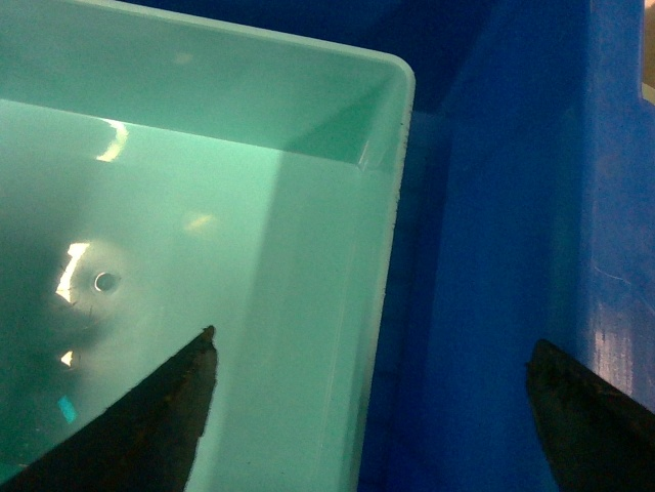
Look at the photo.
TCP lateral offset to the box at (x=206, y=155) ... left by 0.09 m
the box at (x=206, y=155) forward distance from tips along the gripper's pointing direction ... 0.17 m
